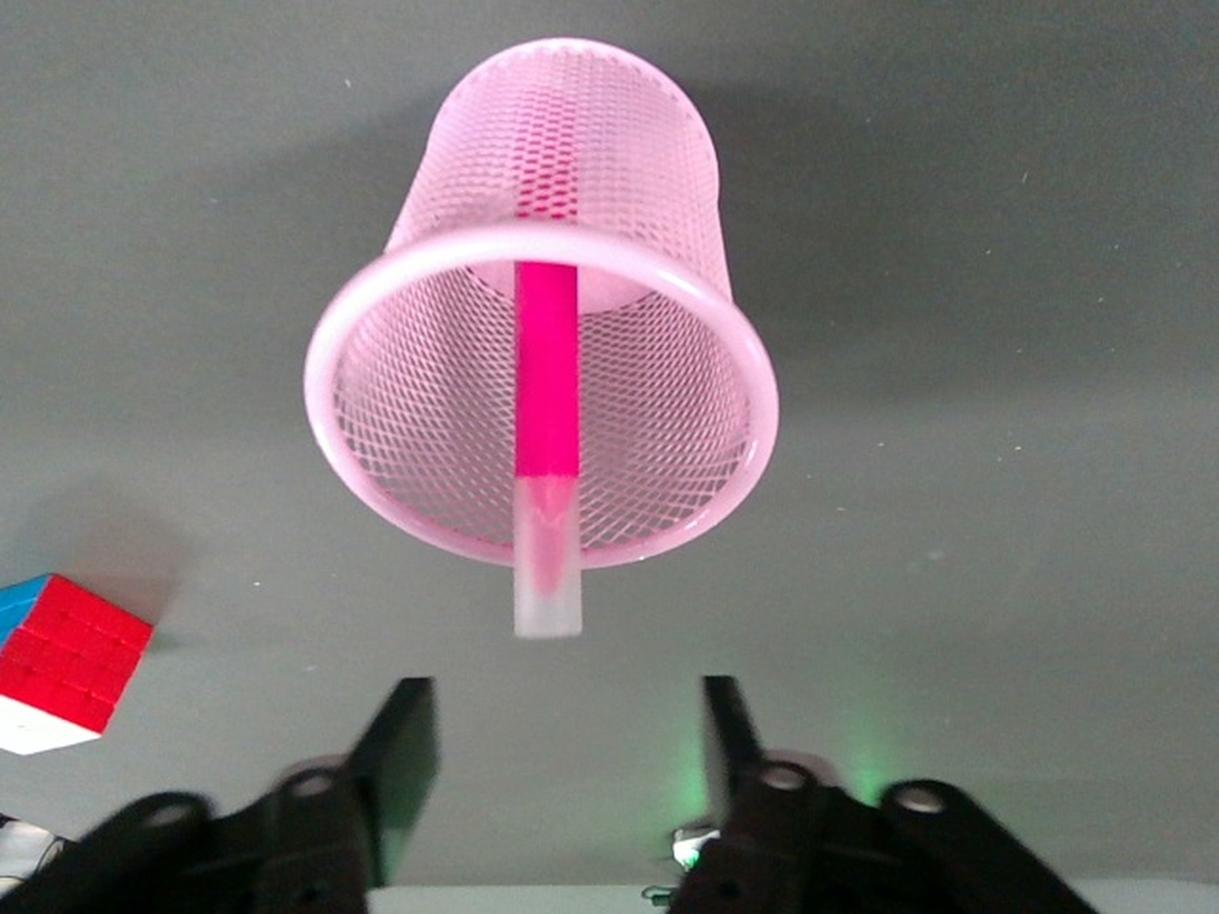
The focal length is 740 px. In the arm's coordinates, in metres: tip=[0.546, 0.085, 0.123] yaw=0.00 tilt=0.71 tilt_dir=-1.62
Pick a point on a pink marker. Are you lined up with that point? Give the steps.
Pink marker: pixel (547, 296)
Spot straight below the gripper: (597, 372)
Offset right in the image ≈ -0.005 m
Offset up in the image ≈ 0.073 m
Image right, in the arm's axes = (cos(yaw), sin(yaw)) = (cos(0.00), sin(0.00)) = (1.000, 0.000)
Image up, in the arm's axes = (-sin(yaw), cos(yaw)) = (0.000, 1.000)
Move = offset right × image right + offset up × image up = -0.005 × (1.000, 0.000) + 0.073 × (0.000, 1.000) = (-0.005, 0.073) m
Target = tip + move = (0.546, 0.085) + (-0.005, 0.073) = (0.541, 0.158) m
Distance to move = √((-0.005)² + 0.073²) = 0.073 m
Lined up (within 0.02 m)? 0.073 ≥ 0.02, so no
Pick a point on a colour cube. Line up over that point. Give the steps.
Colour cube: pixel (69, 646)
Spot straight below the gripper: (597, 372)
Offset right in the image ≈ -0.258 m
Offset up in the image ≈ -0.150 m
Image right, in the arm's axes = (cos(yaw), sin(yaw)) = (cos(0.00), sin(0.00)) = (1.000, 0.000)
Image up, in the arm's axes = (-sin(yaw), cos(yaw)) = (0.000, 1.000)
Move = offset right × image right + offset up × image up = -0.258 × (1.000, 0.000) + (-0.150) × (0.000, 1.000) = (-0.258, -0.150) m
Target = tip + move = (0.546, 0.085) + (-0.258, -0.150) = (0.288, -0.065) m
Distance to move = √((-0.258)² + (-0.150)²) = 0.298 m
Lined up before the move (within 0.02 m)? 0.298 ≥ 0.02, so no
